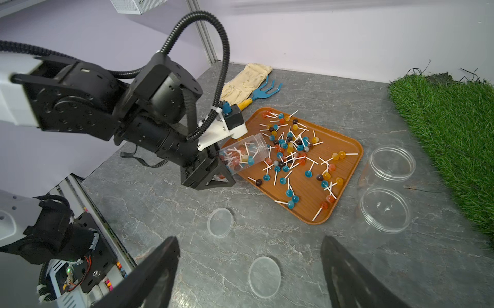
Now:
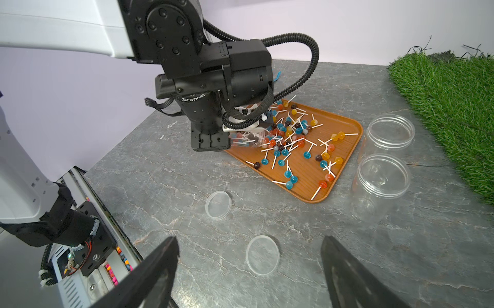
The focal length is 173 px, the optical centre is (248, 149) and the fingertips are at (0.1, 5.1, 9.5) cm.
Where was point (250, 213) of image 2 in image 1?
[252, 231]
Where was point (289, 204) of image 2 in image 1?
[291, 224]
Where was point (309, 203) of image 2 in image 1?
[311, 224]
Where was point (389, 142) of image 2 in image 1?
[391, 174]
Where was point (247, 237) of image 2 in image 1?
[249, 257]
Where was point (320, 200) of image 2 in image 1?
[321, 222]
